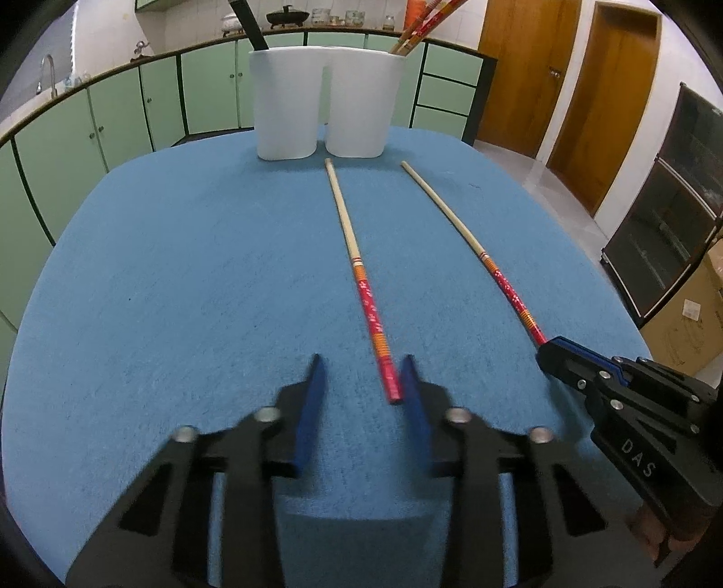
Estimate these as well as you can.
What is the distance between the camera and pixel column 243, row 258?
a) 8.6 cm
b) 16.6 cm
b) 16.6 cm
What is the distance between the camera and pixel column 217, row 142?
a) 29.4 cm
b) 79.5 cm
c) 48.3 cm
a) 29.4 cm
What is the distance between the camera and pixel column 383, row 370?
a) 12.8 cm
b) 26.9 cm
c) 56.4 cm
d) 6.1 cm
a) 12.8 cm
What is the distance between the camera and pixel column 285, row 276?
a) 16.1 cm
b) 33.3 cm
a) 16.1 cm
